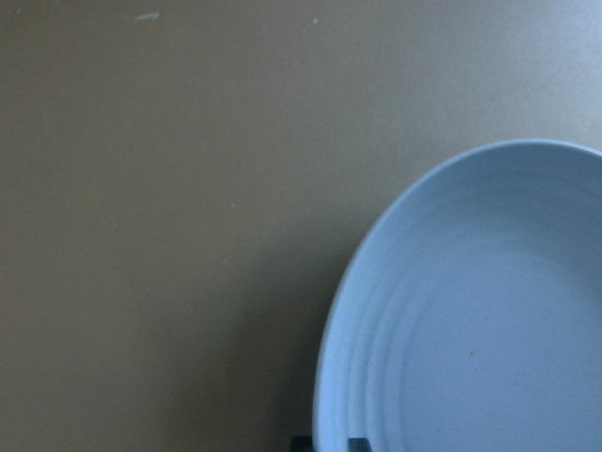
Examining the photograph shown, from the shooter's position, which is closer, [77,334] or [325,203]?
[77,334]

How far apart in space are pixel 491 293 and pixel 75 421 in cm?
17.0

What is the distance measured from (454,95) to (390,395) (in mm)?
150

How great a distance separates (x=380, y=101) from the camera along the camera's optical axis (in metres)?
0.212

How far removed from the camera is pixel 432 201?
0.169 meters

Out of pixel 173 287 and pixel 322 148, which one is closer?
pixel 173 287

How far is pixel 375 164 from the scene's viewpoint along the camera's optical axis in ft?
0.671

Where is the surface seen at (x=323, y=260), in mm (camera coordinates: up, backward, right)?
(-14, -188, 9)

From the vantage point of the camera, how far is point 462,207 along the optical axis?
178 millimetres

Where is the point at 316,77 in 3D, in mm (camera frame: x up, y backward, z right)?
(70, -205, 7)

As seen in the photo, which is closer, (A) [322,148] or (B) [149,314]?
(B) [149,314]

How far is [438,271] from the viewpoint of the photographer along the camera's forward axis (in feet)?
0.599

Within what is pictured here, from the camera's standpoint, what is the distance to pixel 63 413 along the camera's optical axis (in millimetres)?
152

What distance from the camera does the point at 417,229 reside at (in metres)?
0.171

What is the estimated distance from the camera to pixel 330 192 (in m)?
0.196

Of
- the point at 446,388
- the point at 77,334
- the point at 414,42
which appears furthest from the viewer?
the point at 414,42

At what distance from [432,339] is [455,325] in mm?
12

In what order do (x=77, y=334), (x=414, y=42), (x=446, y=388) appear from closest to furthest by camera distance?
(x=77, y=334) < (x=446, y=388) < (x=414, y=42)

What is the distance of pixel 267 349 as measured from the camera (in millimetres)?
175

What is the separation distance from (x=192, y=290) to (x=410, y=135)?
126 millimetres

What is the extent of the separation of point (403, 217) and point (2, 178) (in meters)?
0.149

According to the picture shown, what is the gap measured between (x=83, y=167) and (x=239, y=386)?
0.104 m

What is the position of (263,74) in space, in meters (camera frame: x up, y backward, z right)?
(0.069, -0.198, -0.017)
